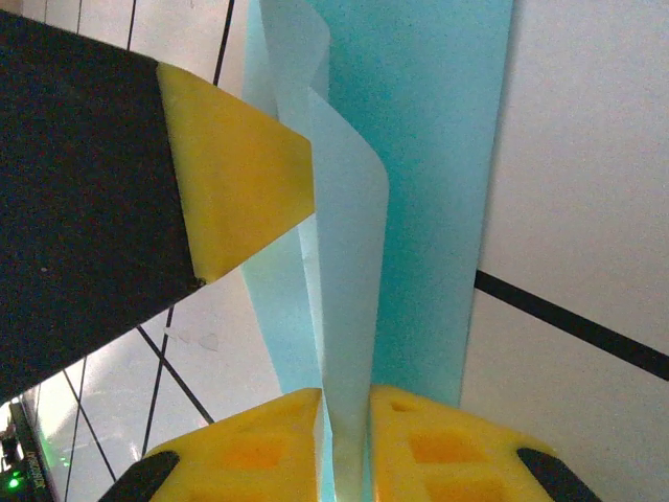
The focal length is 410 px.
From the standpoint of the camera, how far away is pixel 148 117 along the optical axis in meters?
0.063

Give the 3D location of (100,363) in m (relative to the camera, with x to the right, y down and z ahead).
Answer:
(-0.146, 0.068, 0.257)

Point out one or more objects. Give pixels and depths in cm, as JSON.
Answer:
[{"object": "paper", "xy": [440, 156], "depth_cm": 9.7}]

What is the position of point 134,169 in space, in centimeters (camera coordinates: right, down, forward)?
(-3.0, -1.3, 6.2)

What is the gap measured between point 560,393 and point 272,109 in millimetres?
117

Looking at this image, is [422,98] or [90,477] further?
[90,477]

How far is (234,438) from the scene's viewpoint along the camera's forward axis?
70 millimetres

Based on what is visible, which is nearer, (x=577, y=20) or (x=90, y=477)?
(x=577, y=20)

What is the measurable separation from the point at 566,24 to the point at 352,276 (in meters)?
0.065

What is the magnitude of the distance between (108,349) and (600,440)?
255 millimetres

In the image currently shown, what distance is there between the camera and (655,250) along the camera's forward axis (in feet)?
0.228

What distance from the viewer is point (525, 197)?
8.4 cm

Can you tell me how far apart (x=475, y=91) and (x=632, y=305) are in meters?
0.054

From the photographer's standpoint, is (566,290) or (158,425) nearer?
(566,290)

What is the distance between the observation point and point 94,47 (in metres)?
0.059

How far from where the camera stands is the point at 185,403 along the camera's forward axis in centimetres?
18.2

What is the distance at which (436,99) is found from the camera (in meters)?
0.098

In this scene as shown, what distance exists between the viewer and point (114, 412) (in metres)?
0.241
